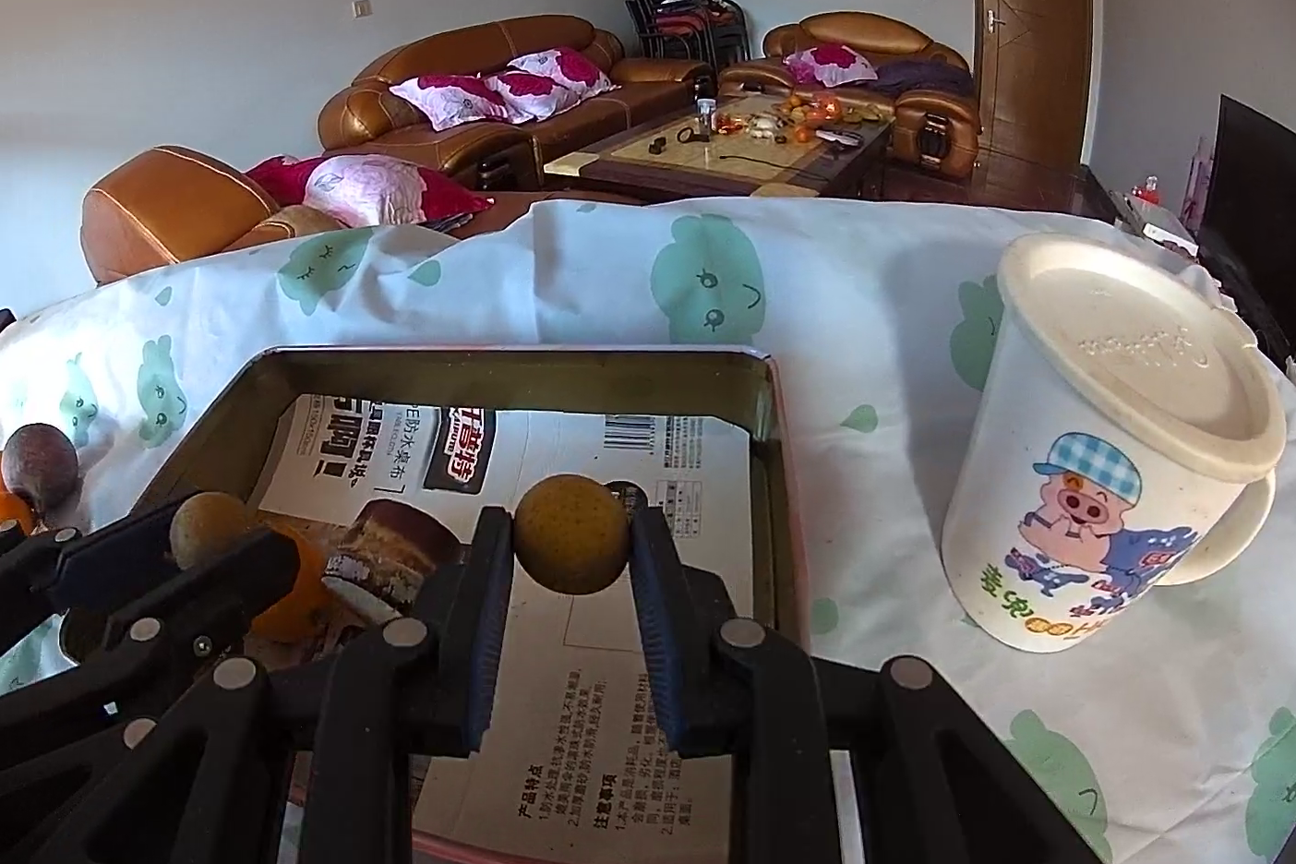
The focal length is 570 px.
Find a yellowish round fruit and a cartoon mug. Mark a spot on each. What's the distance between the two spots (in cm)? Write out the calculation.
Yellowish round fruit: pixel (571, 540), depth ≈ 11.1 cm
Cartoon mug: pixel (1038, 527), depth ≈ 9.7 cm
Offset across the image ≈ 11.2 cm
Depth offset = 11.1 − 9.7 = 1.4 cm
Total distance = √(offset across the image² + depth offset²) = √(11.2² + 1.4²) = 11.3 cm
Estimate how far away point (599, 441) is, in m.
0.205
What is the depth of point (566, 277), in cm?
22.0
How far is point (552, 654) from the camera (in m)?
0.148
